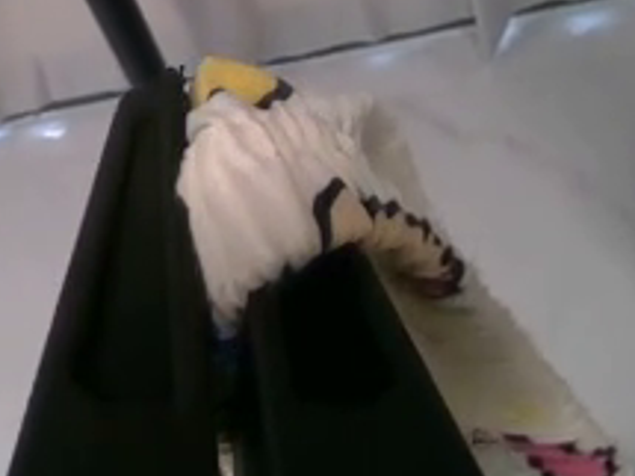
How far is the surface at <630, 226> from me, looking through this camera? Answer in a sentence. -> The distance from the camera to the surface at <630, 226> is 1.3 meters.
What's the 3D distance the surface at <497, 113> to the surface at <420, 22>? Answer in a sentence. -> Measured in 3D, the distance from the surface at <497, 113> to the surface at <420, 22> is 0.2 meters.
What's the distance to the surface at <1, 311> from the camera position? Answer in a sentence. -> The camera is separated from the surface at <1, 311> by 1.5 meters.
Depth of the surface at <497, 113> from the viewer? Answer in a sentence. -> Looking through the camera, the surface at <497, 113> is about 1.5 meters away.
distance the surface at <1, 311> and the surface at <536, 306>
Answer in a sentence. -> From the surface at <1, 311> to the surface at <536, 306> it is 0.8 meters.
Depth check: which is nearer the camera, the surface at <536, 306> or the surface at <420, 22>? Answer in a sentence. -> Out of the surface at <536, 306> and the surface at <420, 22>, closest to the camera is the surface at <536, 306>.
From this vantage point, how far off is the surface at <565, 125>? Answer in a sentence. -> The estimated depth of the surface at <565, 125> from the camera is 1.4 meters.
Depth estimate for the surface at <222, 36>, please. Answer in a sentence. -> The distance from the camera to the surface at <222, 36> is 1.5 meters.
